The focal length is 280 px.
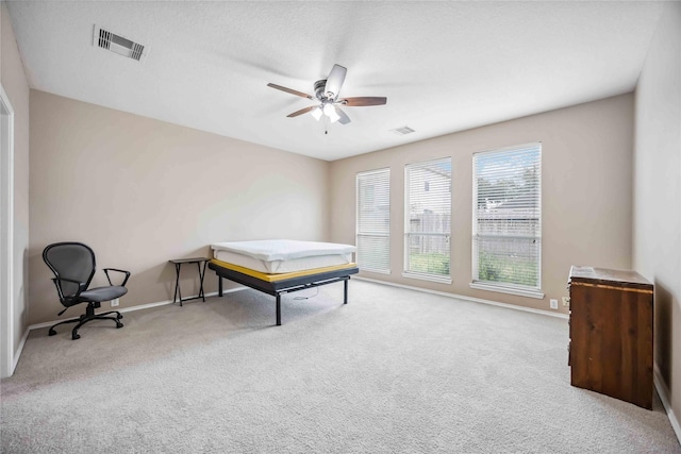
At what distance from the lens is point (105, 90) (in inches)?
123

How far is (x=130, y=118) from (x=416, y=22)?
148 inches

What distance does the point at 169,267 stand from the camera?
13.6 feet

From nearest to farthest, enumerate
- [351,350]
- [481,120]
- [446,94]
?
[351,350]
[446,94]
[481,120]

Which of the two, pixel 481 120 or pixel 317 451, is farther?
pixel 481 120

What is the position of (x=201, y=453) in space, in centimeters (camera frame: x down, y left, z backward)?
(116, 71, -145)

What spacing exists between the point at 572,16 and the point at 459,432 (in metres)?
2.83

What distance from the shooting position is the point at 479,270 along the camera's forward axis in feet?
14.1

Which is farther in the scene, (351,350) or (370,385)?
(351,350)

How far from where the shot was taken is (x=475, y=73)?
8.93 feet

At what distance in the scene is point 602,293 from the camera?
2012mm

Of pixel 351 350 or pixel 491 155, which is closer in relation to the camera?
pixel 351 350

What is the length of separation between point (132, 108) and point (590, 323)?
5234 millimetres

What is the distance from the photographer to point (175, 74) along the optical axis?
2781mm

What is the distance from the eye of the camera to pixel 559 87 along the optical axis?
117 inches

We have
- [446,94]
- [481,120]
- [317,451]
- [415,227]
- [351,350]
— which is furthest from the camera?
[415,227]

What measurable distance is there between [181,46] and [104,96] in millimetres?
1685

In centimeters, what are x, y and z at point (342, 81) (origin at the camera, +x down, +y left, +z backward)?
(-127, -1, -245)

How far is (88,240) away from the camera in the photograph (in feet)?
11.4

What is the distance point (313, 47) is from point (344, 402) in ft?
8.83

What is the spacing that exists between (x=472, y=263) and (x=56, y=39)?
5.18m

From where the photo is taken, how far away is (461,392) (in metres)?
1.99

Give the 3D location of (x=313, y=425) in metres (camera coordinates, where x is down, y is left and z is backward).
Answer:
(1.17, 0.16, -1.66)
